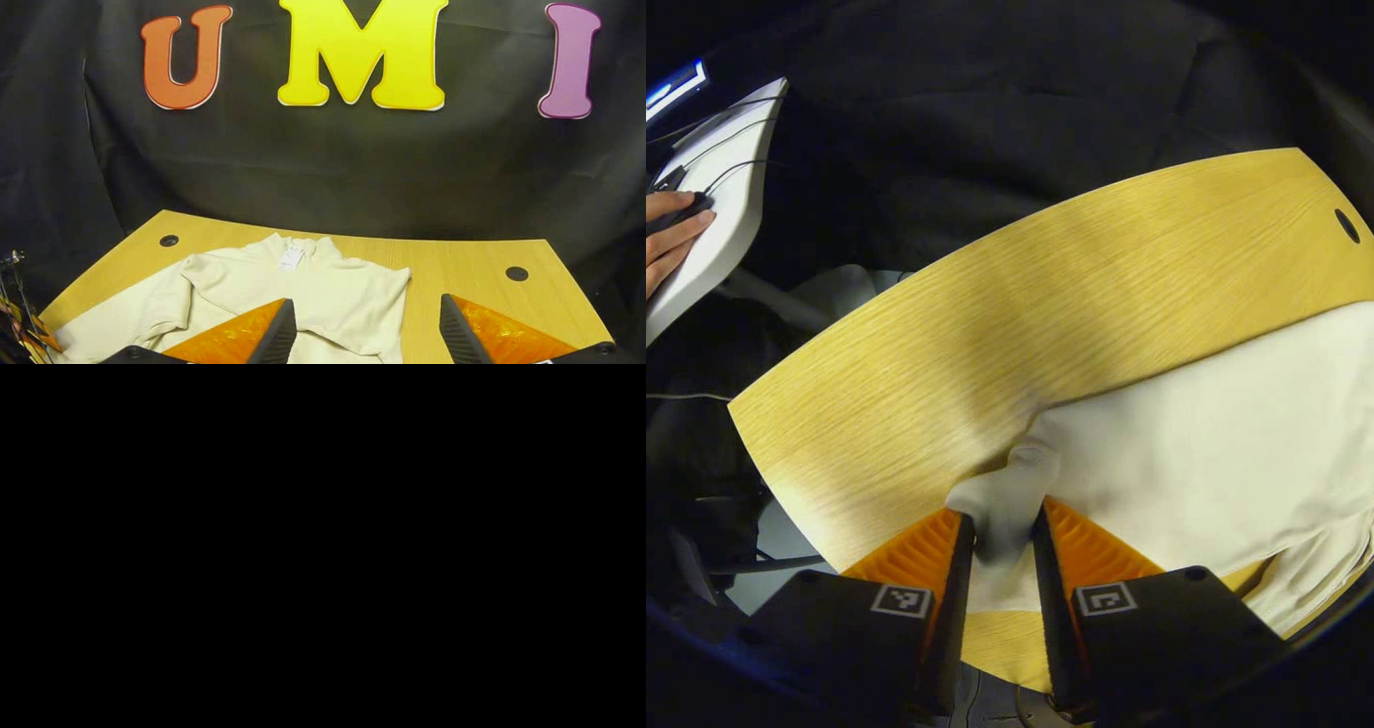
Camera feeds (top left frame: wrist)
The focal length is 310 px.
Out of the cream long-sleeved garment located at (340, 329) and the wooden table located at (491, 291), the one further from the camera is the wooden table.
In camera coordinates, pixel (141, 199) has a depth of 93cm.
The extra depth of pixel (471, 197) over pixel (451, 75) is 11cm.
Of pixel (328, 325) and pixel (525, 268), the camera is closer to pixel (328, 325).
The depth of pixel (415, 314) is 49cm.
